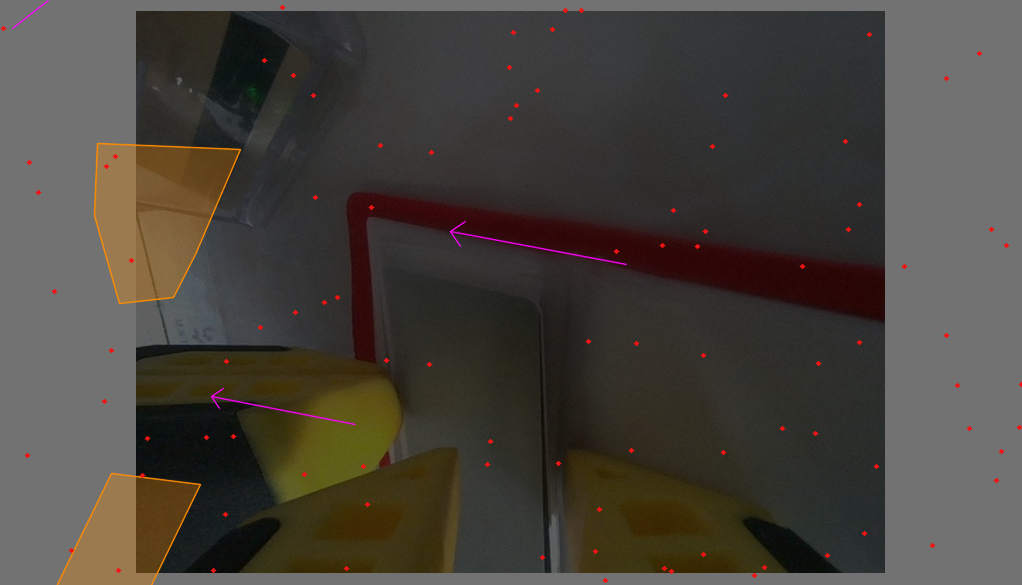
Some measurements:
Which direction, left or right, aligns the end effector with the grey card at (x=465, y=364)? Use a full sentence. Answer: The grey card at (x=465, y=364) is positioned to the gripper's left.
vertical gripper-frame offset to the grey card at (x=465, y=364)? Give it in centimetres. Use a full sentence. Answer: In the gripper frame, the vertical correction needed to align with the grey card at (x=465, y=364) is 1.1 centimeters up.
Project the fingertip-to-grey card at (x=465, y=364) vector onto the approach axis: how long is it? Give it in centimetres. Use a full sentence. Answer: The forward offset of the grey card at (x=465, y=364) from the gripper's fingertips along the gripper's pointing direction is 2.2 centimeters.
